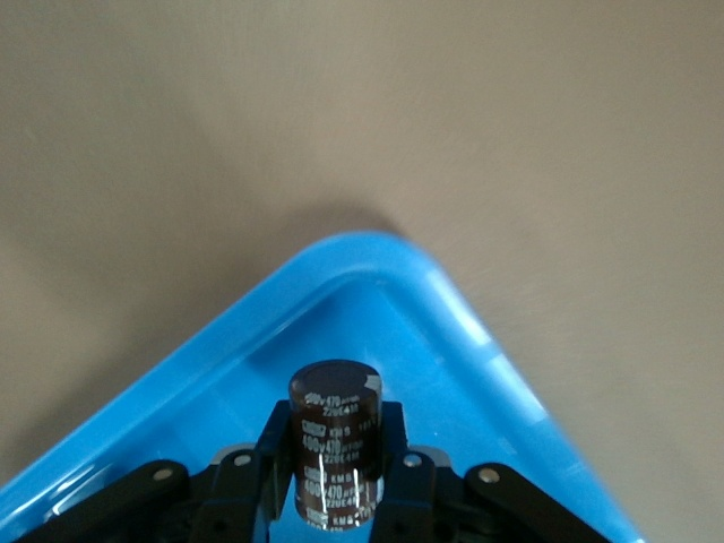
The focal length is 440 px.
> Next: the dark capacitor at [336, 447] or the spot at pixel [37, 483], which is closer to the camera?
the dark capacitor at [336, 447]
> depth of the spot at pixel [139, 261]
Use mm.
182mm
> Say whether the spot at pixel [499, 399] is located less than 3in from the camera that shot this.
no
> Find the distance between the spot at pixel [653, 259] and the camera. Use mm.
190mm
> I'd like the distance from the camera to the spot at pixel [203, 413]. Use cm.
19.3cm
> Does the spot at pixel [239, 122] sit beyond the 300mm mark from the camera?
no
